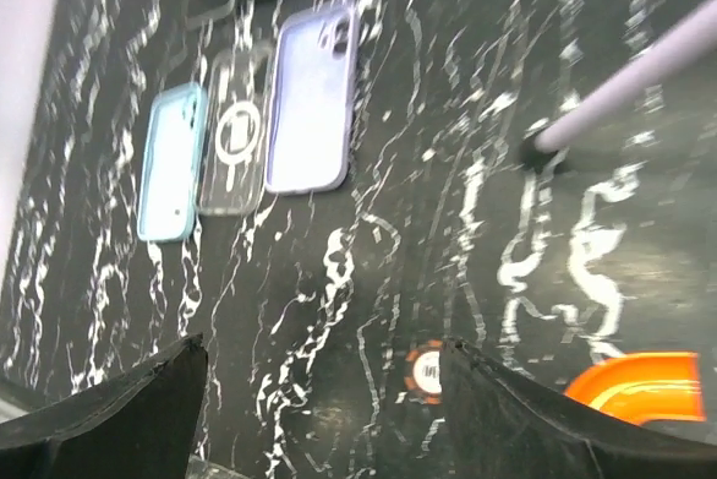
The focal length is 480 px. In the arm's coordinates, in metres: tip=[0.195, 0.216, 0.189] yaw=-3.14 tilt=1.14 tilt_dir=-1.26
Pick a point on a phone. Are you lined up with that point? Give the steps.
Phone: at (313, 86)
Where the gripper would land if lowered straight down: (484, 361)
Offset right in the image: about -0.123 m
Offset up in the image: about 0.222 m
Image right, in the arm's axes = (cos(yaw), sin(yaw)) = (cos(-3.14), sin(-3.14)) = (-1.000, -0.002)
Image up, in the arm's axes = (-sin(yaw), cos(yaw)) = (0.002, -1.000)
Move = offset right * image right + offset up * image up = -0.123 * (-1.000, -0.002) + 0.222 * (0.002, -1.000) = (0.123, -0.222) m
New position = tip + move = (0.195, 0.216) + (0.123, -0.222) = (0.318, -0.006) m
Length of the move = sqrt(0.123^2 + (-0.222)^2) = 0.254 m
Lined up (within 0.02 m)? 0.254 >= 0.02, so no
